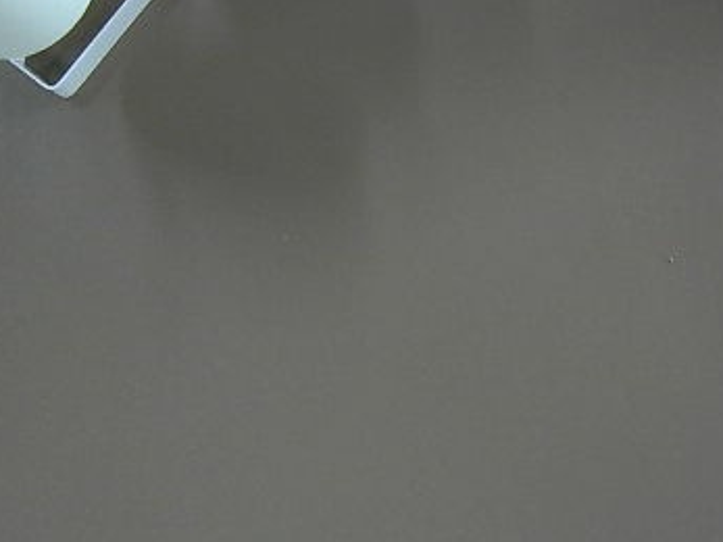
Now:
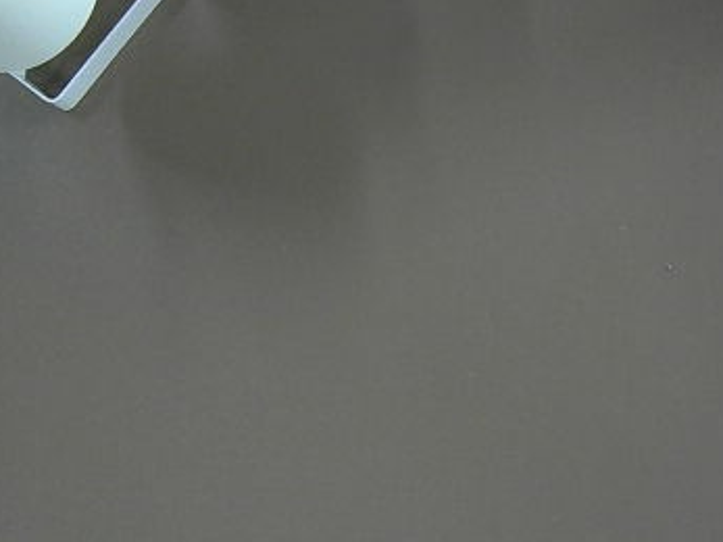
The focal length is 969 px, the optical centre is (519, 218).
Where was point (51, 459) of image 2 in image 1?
[49, 448]
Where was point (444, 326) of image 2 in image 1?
[444, 317]
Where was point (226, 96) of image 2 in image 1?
[226, 85]
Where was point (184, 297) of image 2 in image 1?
[183, 286]
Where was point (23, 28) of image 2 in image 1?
[23, 14]
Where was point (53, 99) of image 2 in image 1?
[52, 86]
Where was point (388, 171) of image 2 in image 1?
[389, 162]
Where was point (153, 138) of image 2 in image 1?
[152, 127]
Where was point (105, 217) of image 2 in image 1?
[104, 206]
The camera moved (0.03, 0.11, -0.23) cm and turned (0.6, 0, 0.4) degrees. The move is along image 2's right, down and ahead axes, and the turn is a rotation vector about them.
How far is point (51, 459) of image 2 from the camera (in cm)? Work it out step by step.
In image 1: (49, 448)
Lens distortion: small
Corrected for the turn = (49, 448) rotated by (-0.6, 0, -0.4) degrees = (49, 462)
Shift in y = 462 - 459 = 3 px, too small to triangulate
Depth: about 44.1 cm
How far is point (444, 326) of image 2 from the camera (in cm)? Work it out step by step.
In image 1: (444, 317)
Lens distortion: small
Corrected for the turn = (444, 317) rotated by (-0.6, 0, -0.4) degrees = (445, 328)
Shift in y = 328 - 326 = 2 px, too small to triangulate
Depth: about 44.1 cm
